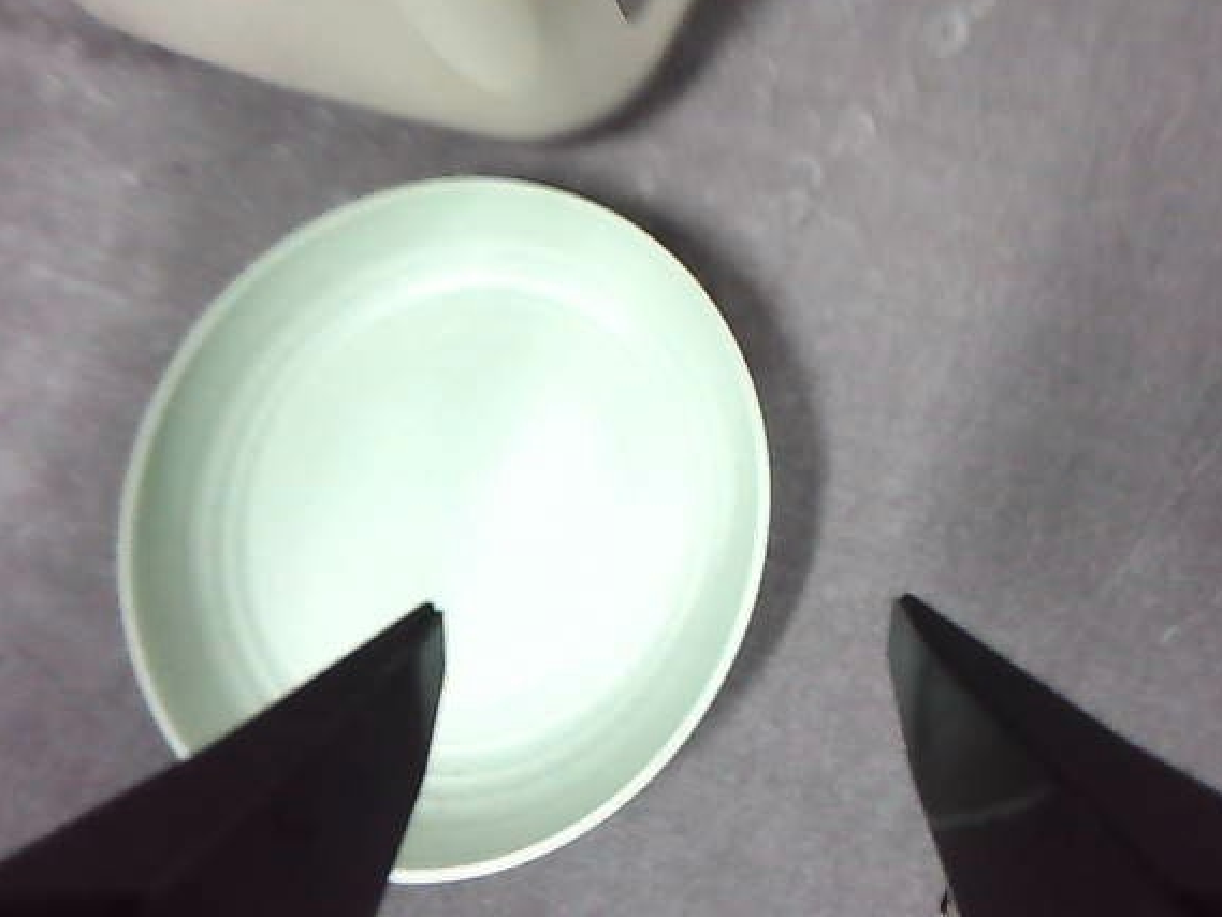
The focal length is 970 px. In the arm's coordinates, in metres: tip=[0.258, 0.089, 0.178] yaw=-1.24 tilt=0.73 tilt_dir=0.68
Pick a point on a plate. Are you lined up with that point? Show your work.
Plate: pixel (443, 520)
Where the gripper would land if it went straight down: (826, 672)
Gap right in the image ≈ -0.113 m
Gap up in the image ≈ 0.044 m
Image right, in the arm's axes = (cos(yaw), sin(yaw)) = (cos(-1.24), sin(-1.24)) = (0.325, -0.946)
Image up, in the arm's axes = (-sin(yaw), cos(yaw)) = (0.946, 0.325)
Move = gap right × image right + gap up × image up = -0.113 × (0.325, -0.946) + 0.044 × (0.946, 0.325) = (0.005, 0.121) m
Target = tip + move = (0.258, 0.089) + (0.005, 0.121) = (0.263, 0.210) m
Distance to move = √(0.005² + 0.121²) = 0.121 m
Lined up (within 0.02 m)? 0.121 ≥ 0.02, so no
